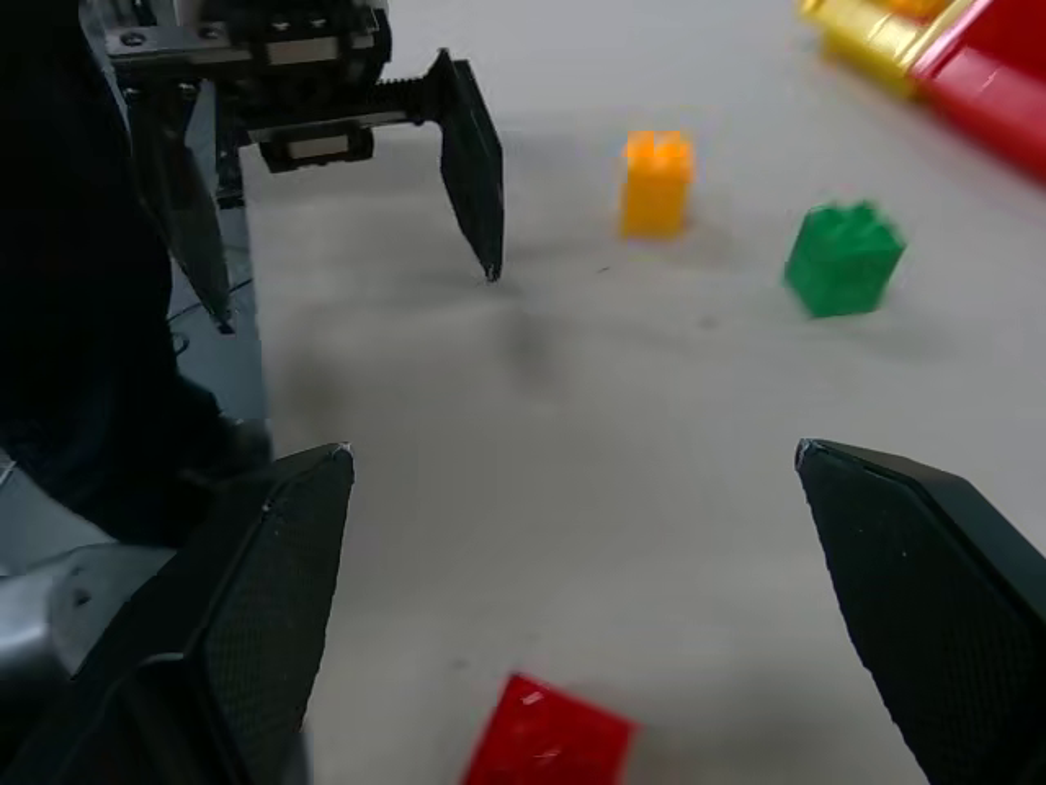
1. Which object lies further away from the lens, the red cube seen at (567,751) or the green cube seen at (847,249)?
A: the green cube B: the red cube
A
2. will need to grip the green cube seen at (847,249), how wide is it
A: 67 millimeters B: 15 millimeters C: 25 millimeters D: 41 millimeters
D
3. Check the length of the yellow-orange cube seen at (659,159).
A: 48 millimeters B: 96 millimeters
A
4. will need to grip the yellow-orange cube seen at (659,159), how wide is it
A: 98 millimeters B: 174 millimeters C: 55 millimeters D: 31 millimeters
D
